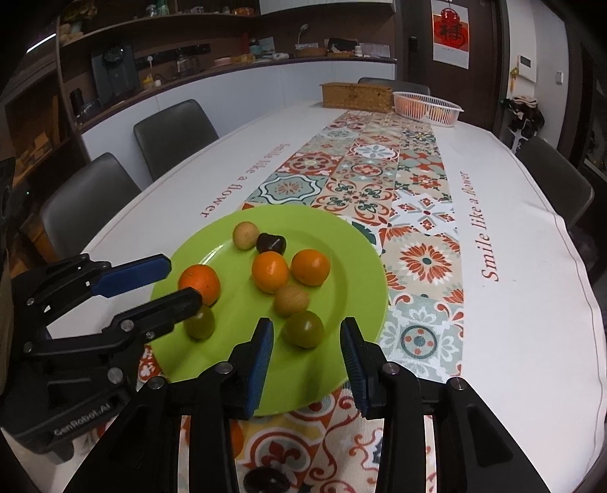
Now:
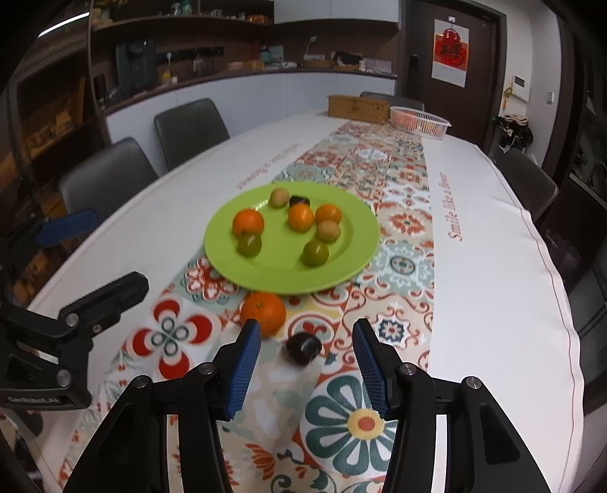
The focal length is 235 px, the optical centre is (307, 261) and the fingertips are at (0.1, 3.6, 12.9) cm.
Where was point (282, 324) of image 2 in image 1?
[243, 442]
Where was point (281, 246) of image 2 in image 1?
[244, 317]
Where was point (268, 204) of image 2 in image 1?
[232, 244]
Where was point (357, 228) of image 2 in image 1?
[353, 282]
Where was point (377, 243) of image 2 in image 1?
[385, 305]
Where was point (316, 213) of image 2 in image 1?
[293, 264]
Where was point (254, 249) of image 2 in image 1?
[204, 328]
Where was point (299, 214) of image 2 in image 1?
[266, 268]
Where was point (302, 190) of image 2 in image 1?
[279, 219]
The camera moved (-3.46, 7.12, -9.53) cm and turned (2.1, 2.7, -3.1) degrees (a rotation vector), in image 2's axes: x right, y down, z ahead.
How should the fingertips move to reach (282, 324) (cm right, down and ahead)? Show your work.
Same point in image 1: (243, 442)
Lens distortion: too large to triangulate
Depth by eye ≈ 19.6 cm
Right of the camera ≈ -2.2 cm
Down from the camera ≈ 5.4 cm
Offset = (right, down, depth) − fingertips = (-2.2, 5.4, 19.6) − (0.1, 3.6, 12.9) = (-2.3, 1.8, 6.7) cm
Between the fingers? no
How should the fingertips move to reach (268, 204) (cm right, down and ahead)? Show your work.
Same point in image 1: (232, 244)
Lens distortion: small
Without the rotation = (232, 244) rotated by (-2.1, -2.7, 3.1) degrees = (221, 248)
Shift in x = 221 − 268 = -47 px
Pixels from centre = 221 − 307 = -86 px
Depth = (focal length × move right − pixels from centre × move ahead) ÷ shift = (235 × (-3.46) − (-86) × (-9.53)) ÷ (-47) = (-813.1 − 819.58) ÷ (-47) = -1632.68 ÷ (-47) = 34.7 cm
Right of the camera ≈ -5.9 cm
Down from the camera ≈ -8.7 cm
Offset = (right, down, depth) − fingertips = (-5.9, -8.7, 34.7) − (0.1, 3.6, 12.9) = (-6.0, -12.3, 21.8) cm
Between the fingers? no
